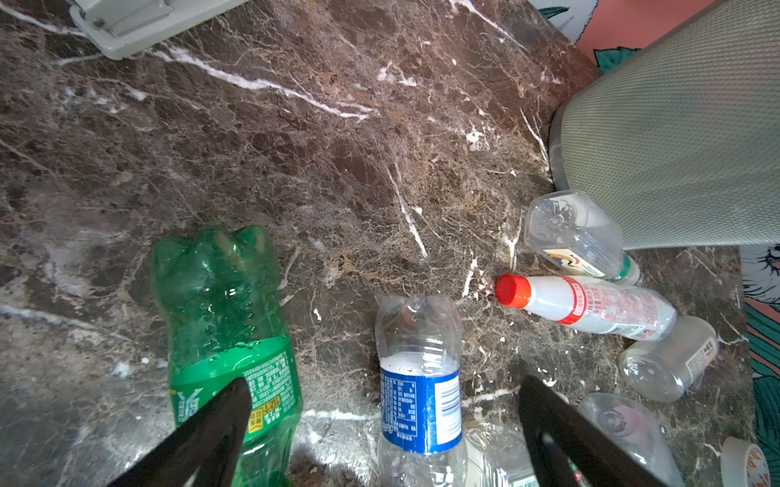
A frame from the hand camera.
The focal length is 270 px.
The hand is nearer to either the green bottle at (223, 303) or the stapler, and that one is the green bottle.
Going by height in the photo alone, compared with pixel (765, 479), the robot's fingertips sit higher.
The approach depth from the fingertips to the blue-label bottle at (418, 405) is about 4.8 cm.
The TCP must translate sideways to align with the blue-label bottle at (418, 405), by 2.4 cm right.
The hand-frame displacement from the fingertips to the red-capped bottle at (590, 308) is 20.6 cm right, 9.2 cm down and 14.5 cm forward.
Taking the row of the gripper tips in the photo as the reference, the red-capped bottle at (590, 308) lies above it.
